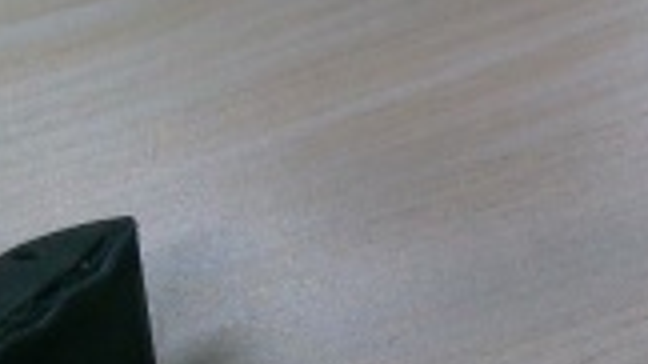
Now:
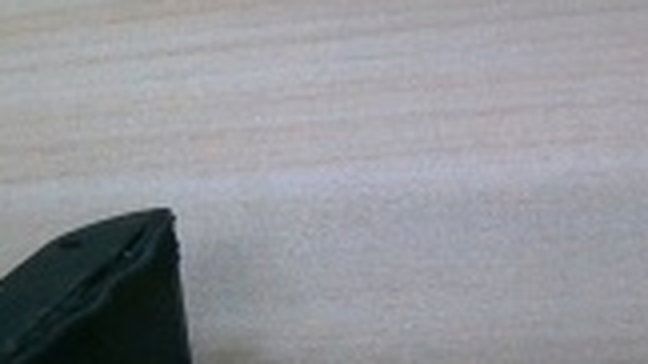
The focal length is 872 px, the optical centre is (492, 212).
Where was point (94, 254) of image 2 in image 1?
on the gripper
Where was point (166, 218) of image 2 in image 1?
on the gripper
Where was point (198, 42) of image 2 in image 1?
out of view
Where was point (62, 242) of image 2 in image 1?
on the gripper
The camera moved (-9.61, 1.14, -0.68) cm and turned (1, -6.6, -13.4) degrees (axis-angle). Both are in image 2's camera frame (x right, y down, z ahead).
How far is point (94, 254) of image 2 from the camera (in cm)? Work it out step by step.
In image 1: it moves with the camera, so can't triangulate
Estimated depth ≈ 7.9 cm
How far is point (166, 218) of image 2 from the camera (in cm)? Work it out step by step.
In image 1: it moves with the camera, so can't triangulate
Estimated depth ≈ 8.7 cm
